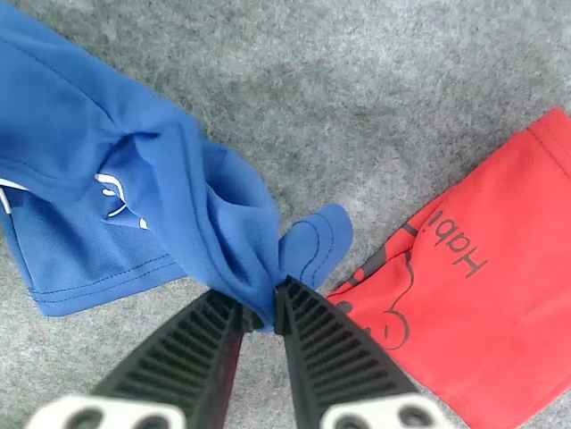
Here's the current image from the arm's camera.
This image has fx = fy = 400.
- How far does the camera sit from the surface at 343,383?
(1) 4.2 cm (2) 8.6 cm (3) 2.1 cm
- (2)
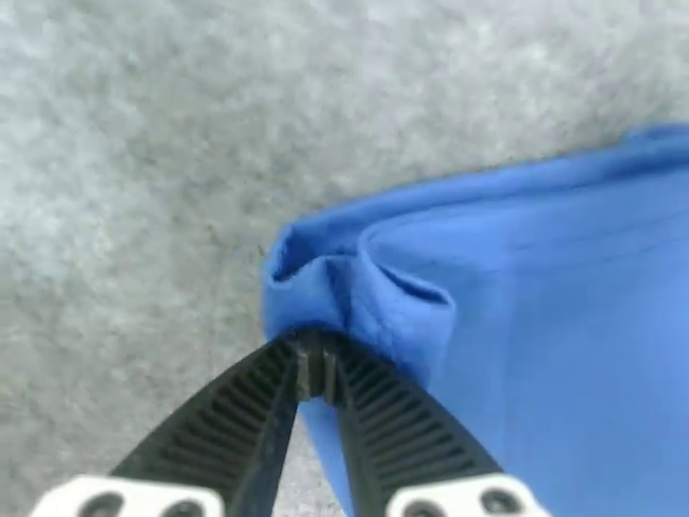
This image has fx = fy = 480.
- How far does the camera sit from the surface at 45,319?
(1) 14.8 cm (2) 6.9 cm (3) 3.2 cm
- (1)
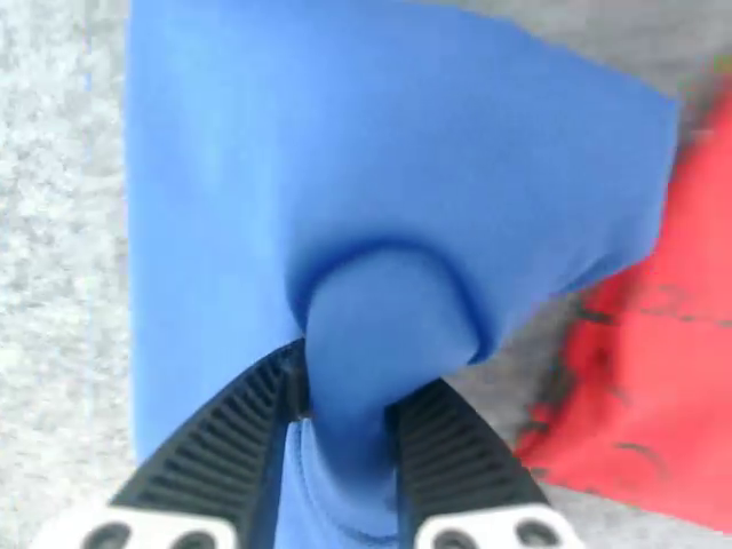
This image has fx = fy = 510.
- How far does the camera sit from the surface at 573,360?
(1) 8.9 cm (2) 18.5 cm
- (2)
